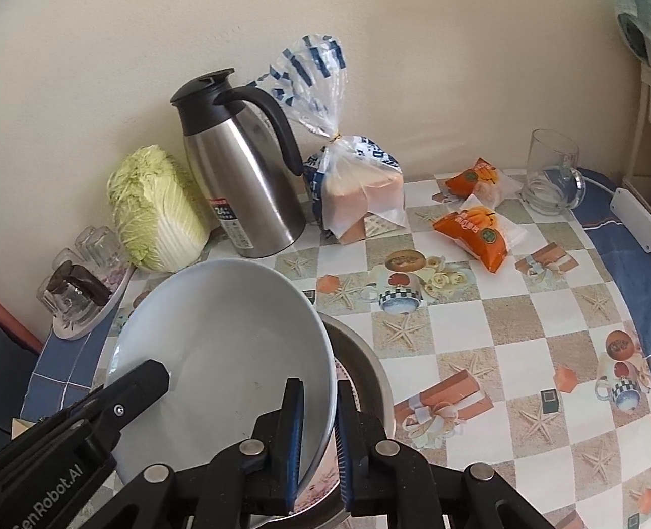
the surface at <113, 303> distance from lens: 48.4 centimetres
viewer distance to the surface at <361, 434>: 8.0 centimetres
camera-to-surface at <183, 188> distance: 42.0 centimetres
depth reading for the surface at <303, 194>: 53.8 centimetres
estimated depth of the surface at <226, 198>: 38.9 centimetres
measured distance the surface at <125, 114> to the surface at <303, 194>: 36.5 centimetres
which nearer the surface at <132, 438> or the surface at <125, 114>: the surface at <132, 438>
